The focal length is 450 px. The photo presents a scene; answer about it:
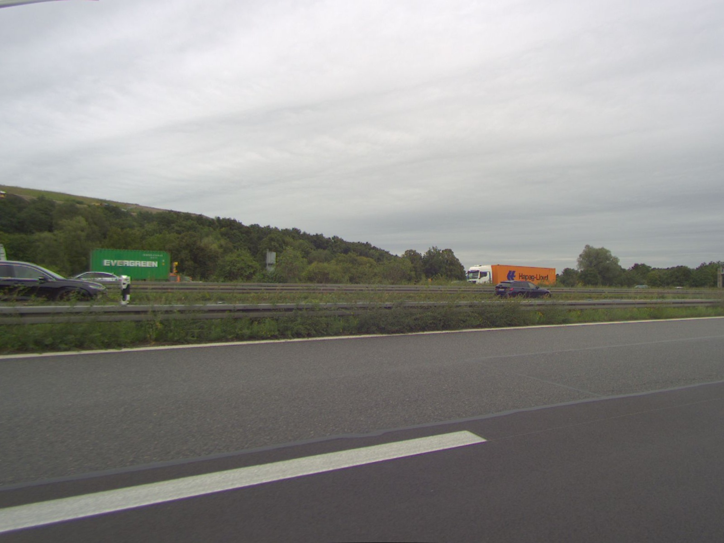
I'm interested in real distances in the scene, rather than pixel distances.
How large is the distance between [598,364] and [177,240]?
79037 mm

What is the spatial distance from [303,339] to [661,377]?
22.2 ft

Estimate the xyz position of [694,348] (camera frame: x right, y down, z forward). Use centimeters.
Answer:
(750, 167, 962)

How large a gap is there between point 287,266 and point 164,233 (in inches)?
2277

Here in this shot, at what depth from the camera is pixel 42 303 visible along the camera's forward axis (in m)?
9.85

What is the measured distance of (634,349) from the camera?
9.21 m

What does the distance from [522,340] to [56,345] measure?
30.6 feet

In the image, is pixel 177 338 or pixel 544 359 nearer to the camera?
pixel 544 359

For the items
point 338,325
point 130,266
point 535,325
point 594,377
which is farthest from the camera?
point 130,266

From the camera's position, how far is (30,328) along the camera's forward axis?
8147mm

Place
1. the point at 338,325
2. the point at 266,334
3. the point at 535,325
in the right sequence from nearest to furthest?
the point at 266,334 → the point at 338,325 → the point at 535,325

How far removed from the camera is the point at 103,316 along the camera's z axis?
8.50m

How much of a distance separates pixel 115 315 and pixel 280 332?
10.7ft

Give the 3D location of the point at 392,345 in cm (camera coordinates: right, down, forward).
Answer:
(63, 146, 919)

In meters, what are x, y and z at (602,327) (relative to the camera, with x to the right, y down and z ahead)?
(7.36, 1.64, 13.22)

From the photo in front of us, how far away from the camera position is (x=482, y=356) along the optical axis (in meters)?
8.03

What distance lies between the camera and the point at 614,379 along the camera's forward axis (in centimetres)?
642

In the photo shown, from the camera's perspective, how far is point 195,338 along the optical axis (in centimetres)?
939

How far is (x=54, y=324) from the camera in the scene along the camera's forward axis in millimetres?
8451

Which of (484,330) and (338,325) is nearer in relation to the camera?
(338,325)

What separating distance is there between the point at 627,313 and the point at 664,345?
27.1ft

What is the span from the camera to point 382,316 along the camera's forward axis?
37.3 feet
